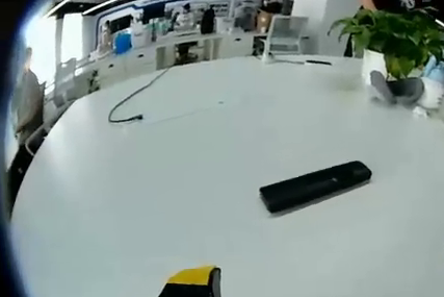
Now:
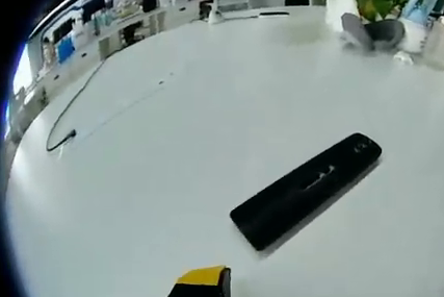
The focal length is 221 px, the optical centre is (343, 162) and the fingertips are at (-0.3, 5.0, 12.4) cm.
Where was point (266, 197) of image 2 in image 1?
[285, 184]
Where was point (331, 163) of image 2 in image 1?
[334, 176]
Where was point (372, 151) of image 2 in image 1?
[365, 174]
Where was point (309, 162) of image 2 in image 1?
[319, 171]
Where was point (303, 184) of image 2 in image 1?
[311, 183]
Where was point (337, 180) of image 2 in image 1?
[336, 186]
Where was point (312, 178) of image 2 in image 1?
[318, 181]
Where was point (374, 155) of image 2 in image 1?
[366, 177]
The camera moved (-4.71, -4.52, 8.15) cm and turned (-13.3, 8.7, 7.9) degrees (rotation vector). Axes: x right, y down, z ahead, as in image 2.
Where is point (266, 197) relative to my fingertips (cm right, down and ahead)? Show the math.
In image 1: (285, 184)
Lens distortion: small
Corrected for the turn = (285, 184) rotated by (13.3, -8.7, -7.9) degrees = (248, 143)
Parallax in y = 143 - 197 = -54 px
Pixels from centre = 143 - 162 = -19 px
Depth = (focal length × move down - pixels from centre × move ahead) / parallax = (221 × (-4.52) - (-19) × 8.15) / (-54) = (-998.92 - (-154.85)) / (-54) = -844.07 / (-54) = 15.6 cm
Right of the camera ≈ -5.7 cm
Down from the camera ≈ 2.6 cm
From the fingertips = (right, down, depth) - fingertips = (-5.7, 2.6, 15.6) - (-0.3, 5.0, 12.4) = (-5.4, -2.4, 3.2) cm
Between the fingers? no
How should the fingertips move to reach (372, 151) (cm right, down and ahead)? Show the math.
In image 1: (365, 174)
Lens distortion: small
Corrected for the turn = (365, 174) rotated by (13.3, -8.7, -7.9) degrees = (329, 122)
Parallax in x = 329 - 372 = -43 px
Pixels from centre = 329 - 343 = -14 px
Depth = (focal length × move right - pixels from centre × move ahead) / parallax = (221 × (-4.71) - (-14) × 8.15) / (-43) = (-1040.91 - (-114.1)) / (-43) = -926.81 / (-43) = 21.6 cm
Right of the camera = (x - centre x) × depth / focal length = (372 - 343) × 21.6 / 221 = 2.8 cm
Down from the camera = (y - centre y) × depth / focal length = (151 - 162) × 21.6 / 221 = -1.1 cm
From the fingertips = (right, down, depth) - fingertips = (2.8, -1.1, 21.6) - (-0.3, 5.0, 12.4) = (3.1, -6.1, 9.2) cm
Between the fingers? no
